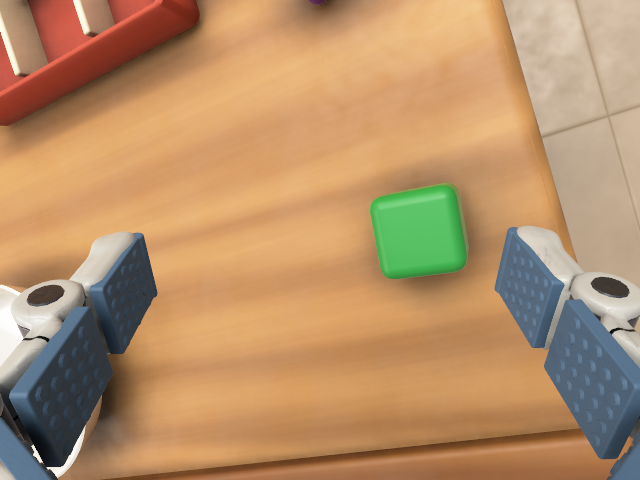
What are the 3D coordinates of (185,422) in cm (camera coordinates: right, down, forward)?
(-11.5, 15.6, 39.1)

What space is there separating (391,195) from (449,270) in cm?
5.3

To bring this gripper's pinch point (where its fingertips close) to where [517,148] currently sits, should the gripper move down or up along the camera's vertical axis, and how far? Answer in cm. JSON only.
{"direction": "up", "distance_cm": 6.1}

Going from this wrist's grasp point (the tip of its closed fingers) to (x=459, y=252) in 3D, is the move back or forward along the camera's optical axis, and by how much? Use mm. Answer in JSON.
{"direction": "forward", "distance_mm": 109}

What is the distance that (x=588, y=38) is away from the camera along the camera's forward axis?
101.2 cm

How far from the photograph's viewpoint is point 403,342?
0.32 meters

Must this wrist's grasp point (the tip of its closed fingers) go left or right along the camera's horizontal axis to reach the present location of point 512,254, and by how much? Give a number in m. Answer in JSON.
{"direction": "right", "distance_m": 0.054}

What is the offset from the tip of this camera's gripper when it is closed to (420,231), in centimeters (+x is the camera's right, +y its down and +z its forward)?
(5.4, -1.1, 11.2)

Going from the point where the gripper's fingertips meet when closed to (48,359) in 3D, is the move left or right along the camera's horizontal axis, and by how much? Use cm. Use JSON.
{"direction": "left", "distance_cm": 5.5}

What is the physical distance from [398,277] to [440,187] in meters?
0.06

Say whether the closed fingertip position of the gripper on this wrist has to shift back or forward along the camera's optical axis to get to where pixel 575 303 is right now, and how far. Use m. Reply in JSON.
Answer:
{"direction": "back", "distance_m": 0.037}

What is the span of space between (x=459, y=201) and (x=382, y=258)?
55 millimetres

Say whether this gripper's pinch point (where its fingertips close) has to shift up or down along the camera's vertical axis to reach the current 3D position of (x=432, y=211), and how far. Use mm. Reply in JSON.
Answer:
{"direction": "up", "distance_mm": 21}

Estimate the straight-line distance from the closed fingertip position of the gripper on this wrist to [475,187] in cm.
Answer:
18.0

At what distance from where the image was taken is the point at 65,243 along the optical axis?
40.5cm

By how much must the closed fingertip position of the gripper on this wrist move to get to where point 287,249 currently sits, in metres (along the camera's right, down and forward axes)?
(-0.026, 0.001, 0.195)

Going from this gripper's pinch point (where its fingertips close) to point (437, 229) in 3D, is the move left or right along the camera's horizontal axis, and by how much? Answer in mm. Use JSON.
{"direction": "right", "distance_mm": 62}

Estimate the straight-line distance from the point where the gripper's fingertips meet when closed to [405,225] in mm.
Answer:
124

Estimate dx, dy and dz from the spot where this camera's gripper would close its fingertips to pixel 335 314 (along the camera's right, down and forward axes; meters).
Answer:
(0.009, 0.048, 0.191)

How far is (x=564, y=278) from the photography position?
0.361 feet
